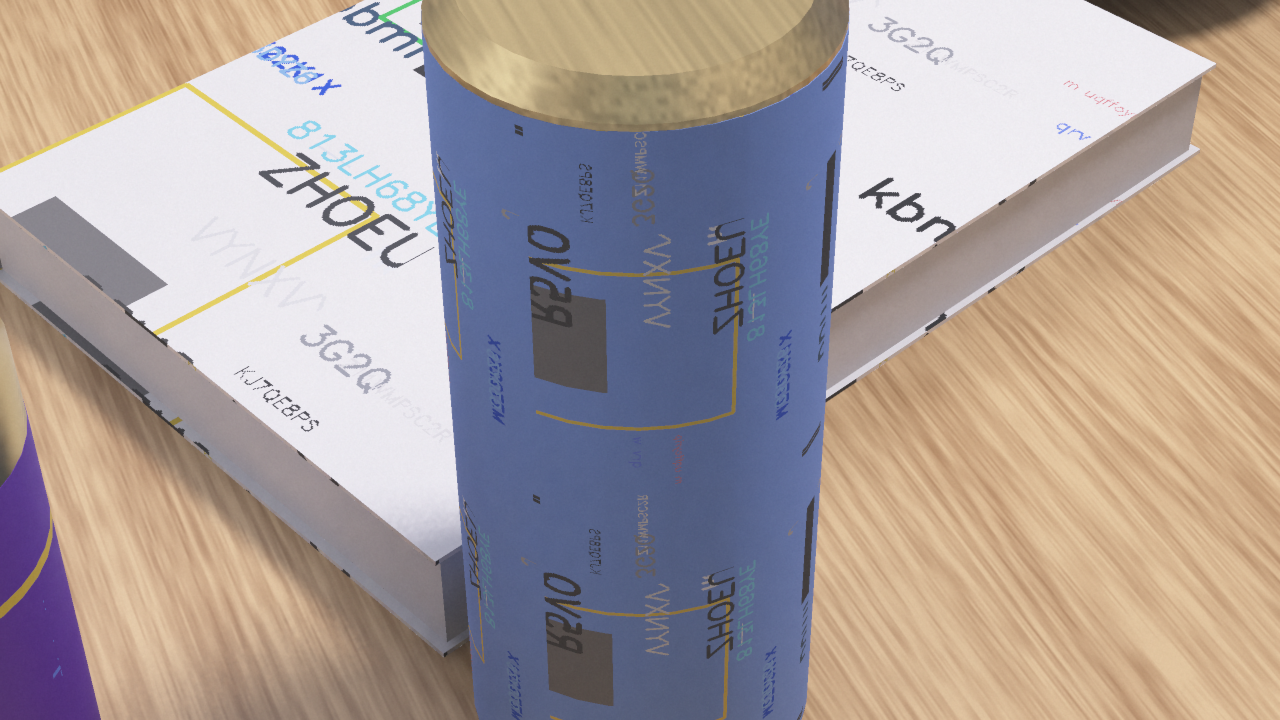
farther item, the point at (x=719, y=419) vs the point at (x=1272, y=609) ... The point at (x=1272, y=609).
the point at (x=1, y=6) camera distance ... 52.8 centimeters.
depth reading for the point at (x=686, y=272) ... 27.5 centimeters.
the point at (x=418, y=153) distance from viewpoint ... 44.3 centimeters.
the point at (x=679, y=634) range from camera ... 31.7 centimeters.
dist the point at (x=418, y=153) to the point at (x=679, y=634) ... 15.7 centimeters.
